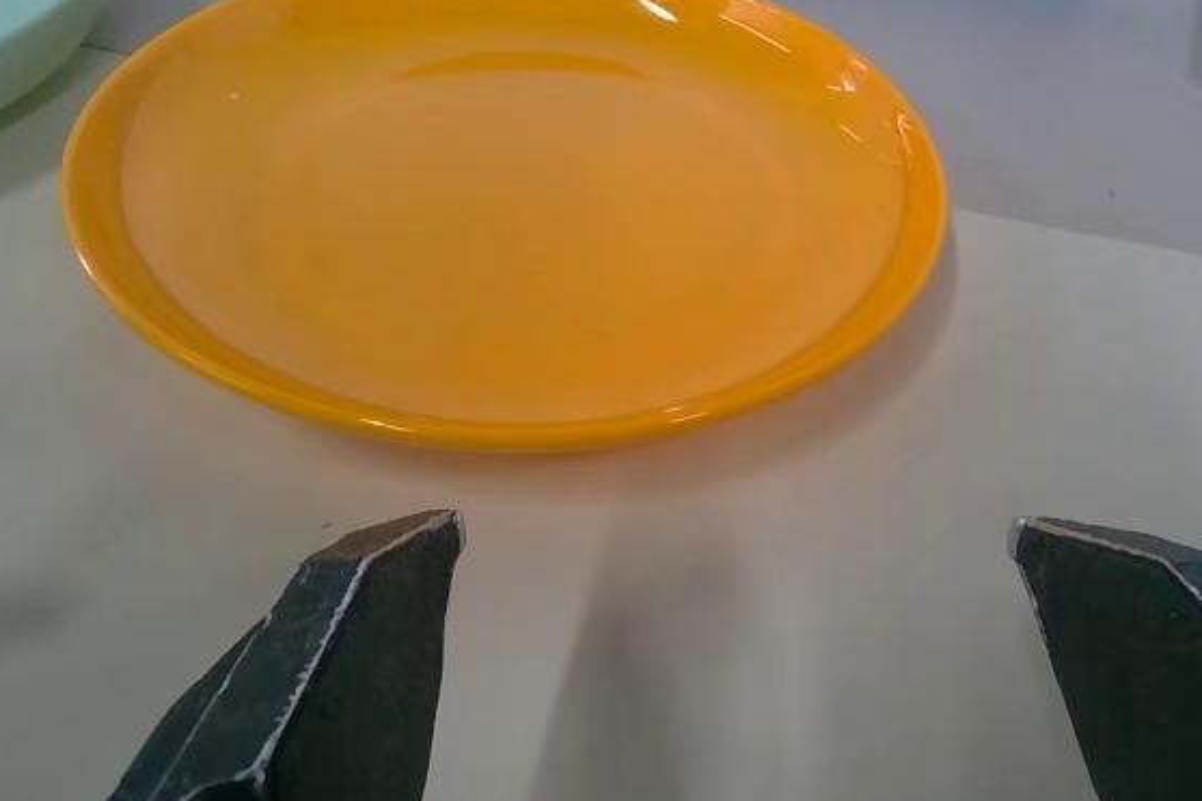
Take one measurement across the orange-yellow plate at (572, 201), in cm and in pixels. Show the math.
Actual span ~ 18.4 cm
Edges: (63, 201), (948, 201)
Apparent span = 948 - 63 = 885 px
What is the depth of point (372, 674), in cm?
7.2
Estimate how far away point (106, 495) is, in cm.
14.5
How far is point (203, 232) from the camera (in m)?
0.182
